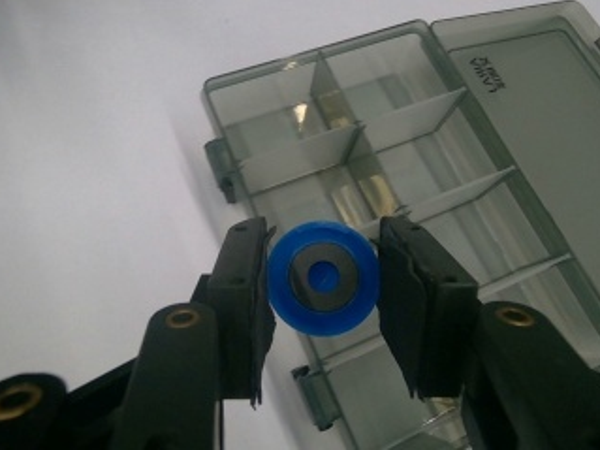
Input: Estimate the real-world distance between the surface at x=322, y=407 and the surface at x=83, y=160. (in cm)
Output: 18.0 centimetres
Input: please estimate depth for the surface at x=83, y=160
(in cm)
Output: 22.4 centimetres
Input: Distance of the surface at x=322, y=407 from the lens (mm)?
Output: 161 millimetres
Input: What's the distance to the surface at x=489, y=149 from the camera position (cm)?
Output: 22.0 centimetres
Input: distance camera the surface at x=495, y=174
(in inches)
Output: 8.0 inches
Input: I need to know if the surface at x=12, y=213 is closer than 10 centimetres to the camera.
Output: no
